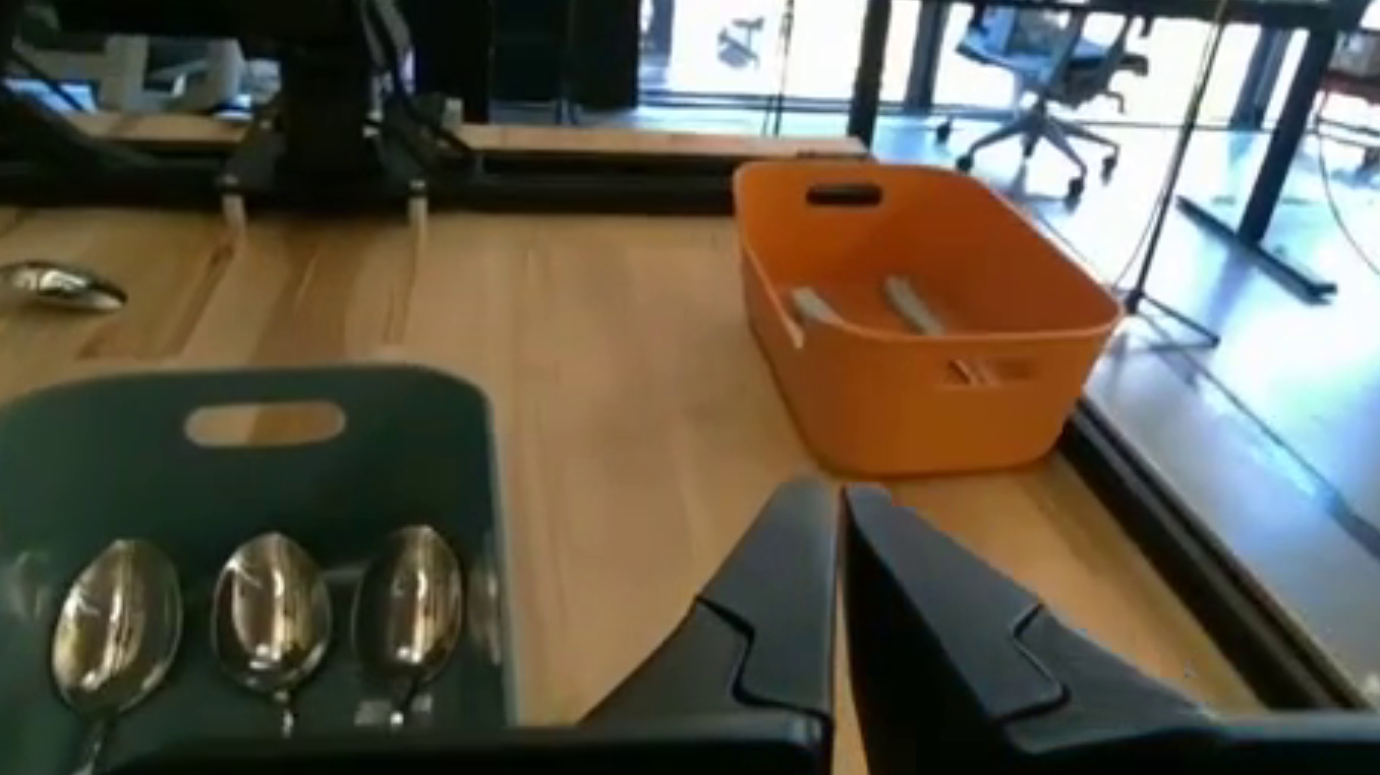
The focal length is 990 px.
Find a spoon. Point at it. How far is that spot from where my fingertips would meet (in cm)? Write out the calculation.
Where the fingertips would meet: pixel (859, 517), depth ~ 10.9 cm
Spoon: pixel (117, 627), depth ~ 29.3 cm
Forward = object depth - fingertip depth = 29.3 - 10.9 = 18.4 cm
Right of the fingertips ~ -20.3 cm
Down from the fingertips ~ 6.5 cm
Total distance = sqrt(forward**2 + right**2 + down**2) = sqrt(18.4**2 + (-20.3)**2 + 6.5**2) = 28.2 cm
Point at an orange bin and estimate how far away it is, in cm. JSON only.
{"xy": [966, 392], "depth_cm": 40.9}
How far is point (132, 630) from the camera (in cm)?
29.4
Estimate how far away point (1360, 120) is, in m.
3.87
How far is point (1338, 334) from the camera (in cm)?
266.1
